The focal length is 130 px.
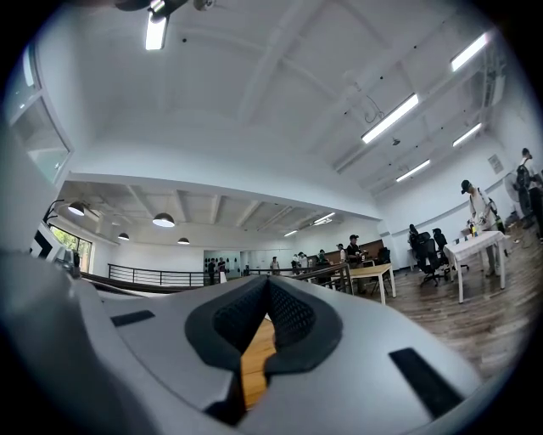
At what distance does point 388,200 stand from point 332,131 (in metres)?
4.023

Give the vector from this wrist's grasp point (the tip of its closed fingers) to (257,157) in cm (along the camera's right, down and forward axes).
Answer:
(-20.3, -104.2, 206.8)

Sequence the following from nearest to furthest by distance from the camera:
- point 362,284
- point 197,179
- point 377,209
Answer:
point 197,179
point 362,284
point 377,209

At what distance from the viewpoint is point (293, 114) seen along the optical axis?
2.129m

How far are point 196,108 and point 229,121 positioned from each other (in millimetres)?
703

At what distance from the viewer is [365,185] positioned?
13.364 ft

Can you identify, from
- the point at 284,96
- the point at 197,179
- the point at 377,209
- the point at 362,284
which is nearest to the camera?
the point at 197,179

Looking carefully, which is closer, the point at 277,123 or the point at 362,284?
the point at 277,123

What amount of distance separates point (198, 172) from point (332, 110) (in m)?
2.678

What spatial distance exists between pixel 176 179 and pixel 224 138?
1133 millimetres

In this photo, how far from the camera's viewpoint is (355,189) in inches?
144.59

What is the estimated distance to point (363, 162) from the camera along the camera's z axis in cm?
314.7

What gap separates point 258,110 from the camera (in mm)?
2034

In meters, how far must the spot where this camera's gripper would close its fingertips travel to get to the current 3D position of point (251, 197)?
1.907

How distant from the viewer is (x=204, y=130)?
189.6cm

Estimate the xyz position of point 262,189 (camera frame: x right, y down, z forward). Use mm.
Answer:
(-103, -358, 1942)

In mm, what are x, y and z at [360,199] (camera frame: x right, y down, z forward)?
(2922, -453, 3628)

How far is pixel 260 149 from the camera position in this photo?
7.518ft

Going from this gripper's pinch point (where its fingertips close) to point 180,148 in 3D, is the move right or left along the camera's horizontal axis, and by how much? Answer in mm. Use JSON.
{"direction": "left", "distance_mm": 1321}

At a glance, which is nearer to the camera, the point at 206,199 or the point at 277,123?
the point at 277,123

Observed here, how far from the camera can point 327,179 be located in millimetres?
2994

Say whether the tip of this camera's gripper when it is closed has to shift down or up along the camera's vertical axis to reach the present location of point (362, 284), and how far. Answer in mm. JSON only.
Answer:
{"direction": "down", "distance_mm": 2016}

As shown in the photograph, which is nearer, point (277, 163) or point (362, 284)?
point (277, 163)

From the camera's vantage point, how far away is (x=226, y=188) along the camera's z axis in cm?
169.1

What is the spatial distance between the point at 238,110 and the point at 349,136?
8.288 ft

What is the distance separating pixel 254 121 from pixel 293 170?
1.280 metres

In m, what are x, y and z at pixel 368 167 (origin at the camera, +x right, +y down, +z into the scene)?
(3.122, -1.431, 3.333)
